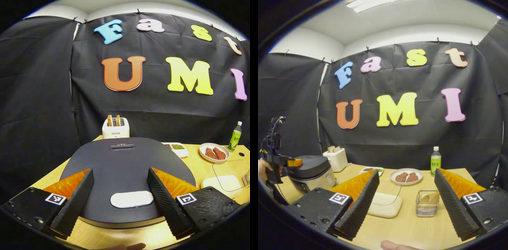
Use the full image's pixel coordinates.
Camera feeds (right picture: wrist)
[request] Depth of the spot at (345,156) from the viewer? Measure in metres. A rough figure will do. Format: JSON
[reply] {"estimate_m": 0.85}
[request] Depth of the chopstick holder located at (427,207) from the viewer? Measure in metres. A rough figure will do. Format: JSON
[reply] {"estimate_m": 0.23}
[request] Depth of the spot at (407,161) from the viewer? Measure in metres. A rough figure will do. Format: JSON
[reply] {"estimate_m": 0.82}
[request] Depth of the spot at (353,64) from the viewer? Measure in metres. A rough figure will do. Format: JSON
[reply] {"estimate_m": 1.03}
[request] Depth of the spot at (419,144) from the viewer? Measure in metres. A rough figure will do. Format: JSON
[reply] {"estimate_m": 0.78}
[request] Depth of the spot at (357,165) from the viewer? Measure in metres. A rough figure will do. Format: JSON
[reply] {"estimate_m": 0.83}
